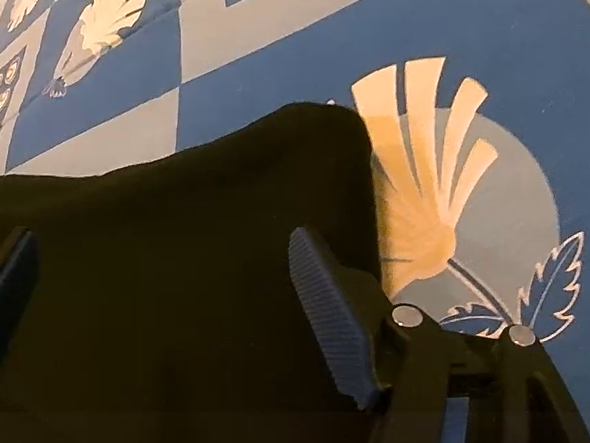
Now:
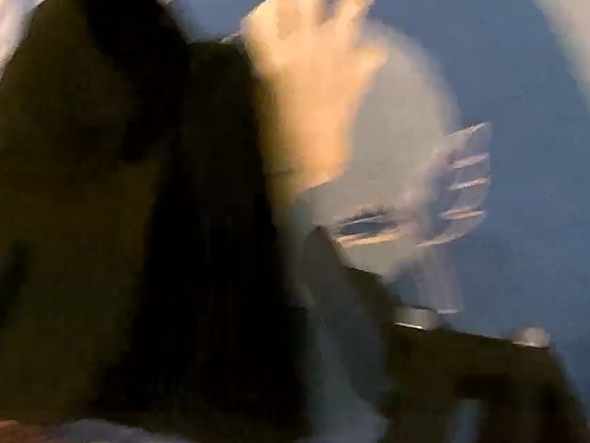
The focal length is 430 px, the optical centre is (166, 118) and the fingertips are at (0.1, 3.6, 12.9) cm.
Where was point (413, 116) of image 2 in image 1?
[521, 216]
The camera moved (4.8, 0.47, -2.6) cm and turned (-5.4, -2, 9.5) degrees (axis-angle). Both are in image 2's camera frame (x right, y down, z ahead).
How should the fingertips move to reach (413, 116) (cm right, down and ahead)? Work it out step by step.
Same point in image 1: (521, 216)
Lens distortion: too large to triangulate
Depth ≈ 13.9 cm
Right of the camera ≈ 9.1 cm
Down from the camera ≈ -0.1 cm
Offset = (right, down, depth) - fingertips = (9.1, -0.1, 13.9) - (0.1, 3.6, 12.9) = (9.0, -3.7, 1.0) cm
If I closed now, would that point be between the fingertips? no
